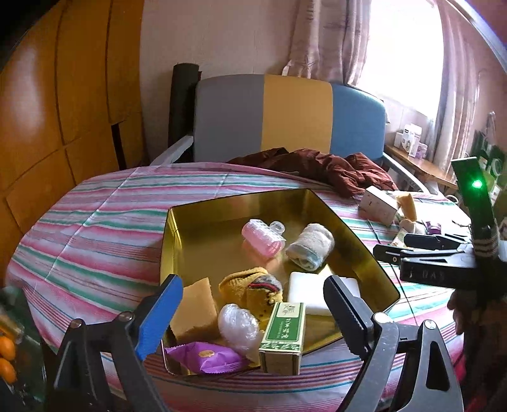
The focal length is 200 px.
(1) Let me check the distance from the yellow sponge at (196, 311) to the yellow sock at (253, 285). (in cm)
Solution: 7 centimetres
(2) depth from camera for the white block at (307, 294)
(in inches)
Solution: 9 inches
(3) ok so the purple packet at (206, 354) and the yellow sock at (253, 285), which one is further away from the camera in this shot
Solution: the yellow sock
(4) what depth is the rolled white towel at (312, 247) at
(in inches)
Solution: 10 inches
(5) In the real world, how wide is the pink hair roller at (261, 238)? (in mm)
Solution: 69 millimetres
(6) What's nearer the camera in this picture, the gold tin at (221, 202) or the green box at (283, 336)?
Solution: the green box
